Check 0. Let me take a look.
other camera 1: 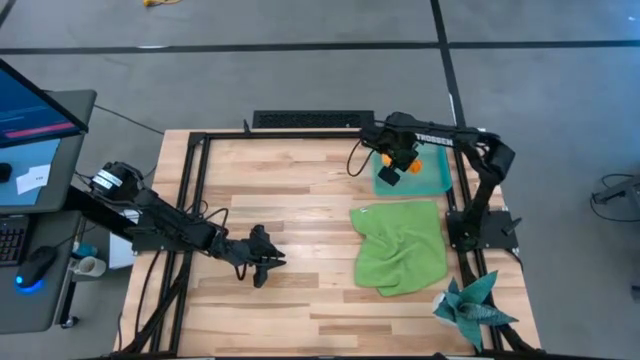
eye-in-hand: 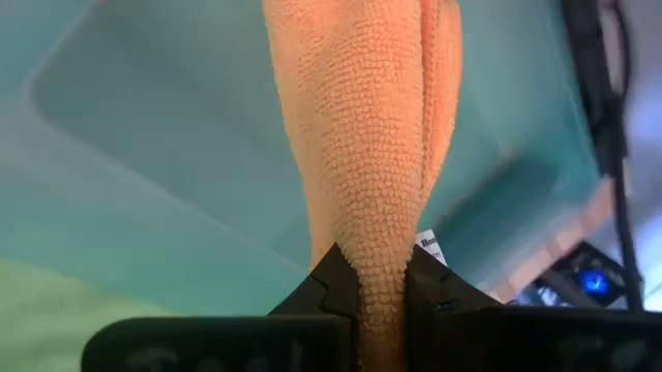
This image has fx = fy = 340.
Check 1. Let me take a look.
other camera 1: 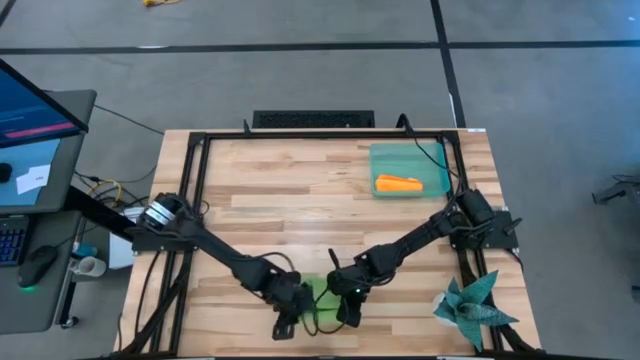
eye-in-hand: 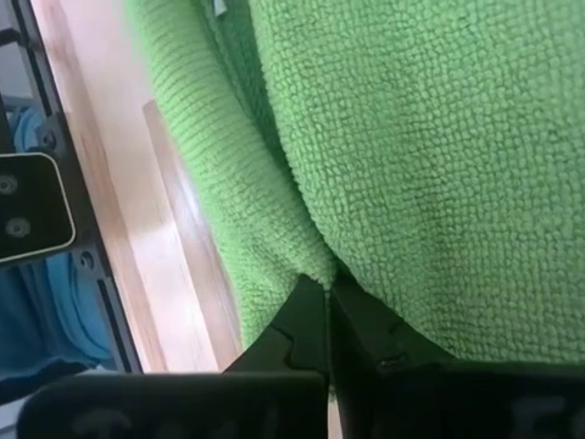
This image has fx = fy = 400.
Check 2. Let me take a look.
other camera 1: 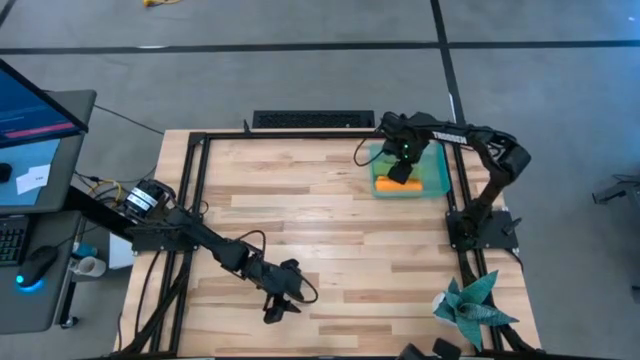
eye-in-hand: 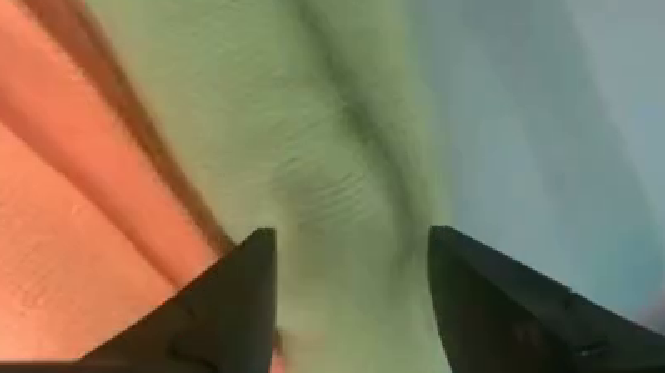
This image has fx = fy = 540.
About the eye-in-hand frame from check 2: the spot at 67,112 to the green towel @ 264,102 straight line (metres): 0.04
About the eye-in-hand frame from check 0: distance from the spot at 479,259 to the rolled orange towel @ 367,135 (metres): 0.19
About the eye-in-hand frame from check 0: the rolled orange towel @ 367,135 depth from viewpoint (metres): 0.09
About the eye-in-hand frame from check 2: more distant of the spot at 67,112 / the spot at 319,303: spot at 319,303
